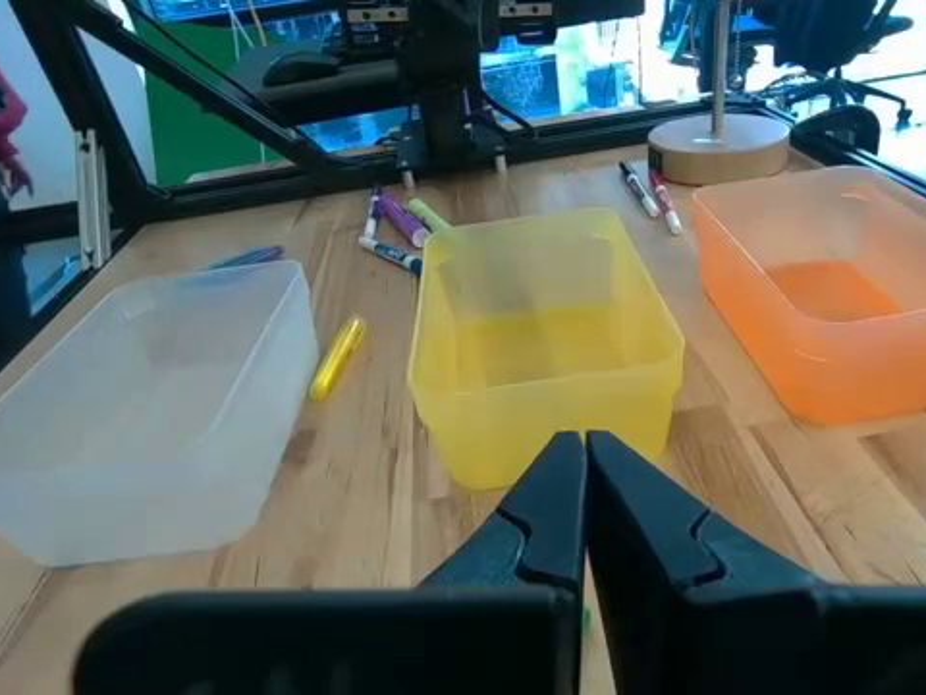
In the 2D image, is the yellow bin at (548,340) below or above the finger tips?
above
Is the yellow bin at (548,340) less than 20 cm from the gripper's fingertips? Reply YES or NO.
NO
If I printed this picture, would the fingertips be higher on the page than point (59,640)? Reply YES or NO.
YES
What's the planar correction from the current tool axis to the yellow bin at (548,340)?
right: 0.4 cm, then down: 8.4 cm
